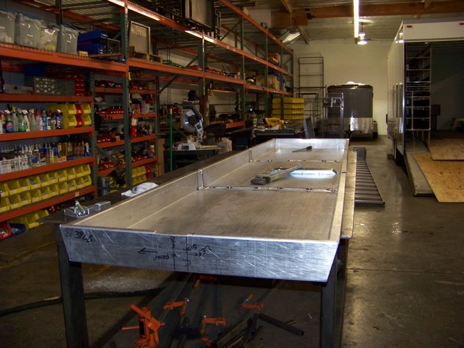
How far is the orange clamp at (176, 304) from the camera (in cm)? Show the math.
Edge pixels: (163, 307), (189, 301)
Physical size across the view ~ 19.2 cm
Size in pixels = sqrt((189 - 163)**2 + (307 - 301)**2) = 27 px
Focal length ~ 480 px
Distance = focal length * physical size / size in pixels = 480 * 19.2 / 27 = 341.3 cm
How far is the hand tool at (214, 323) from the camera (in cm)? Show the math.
Edge pixels: (199, 330), (225, 320)
Physical size across the view ~ 18.9 cm
Size in pixels = sqrt((225 - 199)**2 + (330 - 320)**2) = 28 px
Distance = focal length * physical size / size in pixels = 480 * 18.9 / 28 = 324.0 cm
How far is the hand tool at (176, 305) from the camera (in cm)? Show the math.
Edge pixels: (163, 306), (186, 306)
Physical size across the view ~ 16.5 cm
Size in pixels = 186 - 163 = 23 px
Distance = focal length * physical size / size in pixels = 480 * 16.5 / 23 = 344.3 cm
